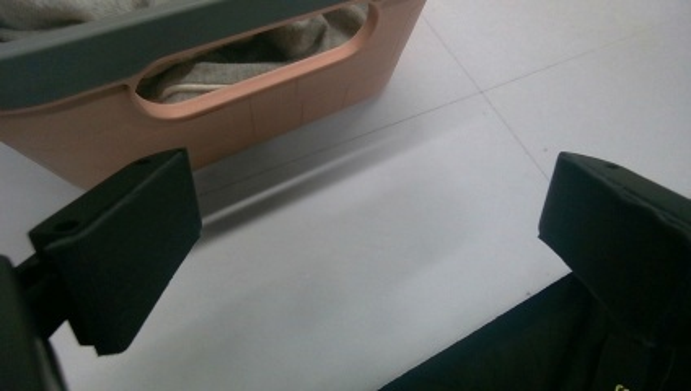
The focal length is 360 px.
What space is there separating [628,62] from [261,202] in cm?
25.8

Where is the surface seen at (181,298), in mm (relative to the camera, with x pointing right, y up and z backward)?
(-67, -42, -144)

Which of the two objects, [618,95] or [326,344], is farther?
[618,95]

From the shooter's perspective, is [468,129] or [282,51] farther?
[468,129]

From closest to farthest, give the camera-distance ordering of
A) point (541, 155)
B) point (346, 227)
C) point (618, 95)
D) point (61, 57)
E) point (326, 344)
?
point (61, 57) < point (326, 344) < point (346, 227) < point (541, 155) < point (618, 95)

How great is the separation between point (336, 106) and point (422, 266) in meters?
0.091

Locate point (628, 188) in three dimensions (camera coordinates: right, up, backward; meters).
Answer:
(0.055, 0.001, -0.068)

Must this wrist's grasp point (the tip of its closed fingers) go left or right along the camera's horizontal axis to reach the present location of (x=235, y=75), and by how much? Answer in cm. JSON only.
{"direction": "left", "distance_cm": 4.5}

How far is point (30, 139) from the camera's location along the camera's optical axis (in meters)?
0.107

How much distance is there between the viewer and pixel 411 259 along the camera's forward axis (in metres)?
0.162

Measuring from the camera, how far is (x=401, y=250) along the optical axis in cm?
16.3

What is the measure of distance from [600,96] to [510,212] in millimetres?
113

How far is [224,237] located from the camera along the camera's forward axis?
15.6 centimetres

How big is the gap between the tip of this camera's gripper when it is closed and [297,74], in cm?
5.3

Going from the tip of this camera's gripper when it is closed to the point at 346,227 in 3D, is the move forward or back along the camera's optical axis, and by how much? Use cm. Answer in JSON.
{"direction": "forward", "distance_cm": 5.7}

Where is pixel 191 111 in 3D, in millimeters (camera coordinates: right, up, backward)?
(-52, 29, -120)

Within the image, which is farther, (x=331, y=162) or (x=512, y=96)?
(x=512, y=96)

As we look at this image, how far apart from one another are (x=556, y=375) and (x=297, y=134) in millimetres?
160

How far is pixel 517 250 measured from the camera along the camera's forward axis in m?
0.170

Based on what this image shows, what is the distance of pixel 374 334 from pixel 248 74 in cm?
11.5

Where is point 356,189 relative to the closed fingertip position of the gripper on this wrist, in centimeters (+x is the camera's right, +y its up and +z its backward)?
(0.0, -0.2, -6.6)

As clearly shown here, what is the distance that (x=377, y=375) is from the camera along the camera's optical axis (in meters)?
0.140

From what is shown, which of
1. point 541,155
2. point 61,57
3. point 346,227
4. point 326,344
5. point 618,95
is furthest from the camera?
point 618,95

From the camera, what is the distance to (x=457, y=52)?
221 millimetres

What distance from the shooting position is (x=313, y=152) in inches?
7.05

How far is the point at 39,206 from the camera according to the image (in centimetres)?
15.2

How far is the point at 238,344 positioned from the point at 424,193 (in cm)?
10.8
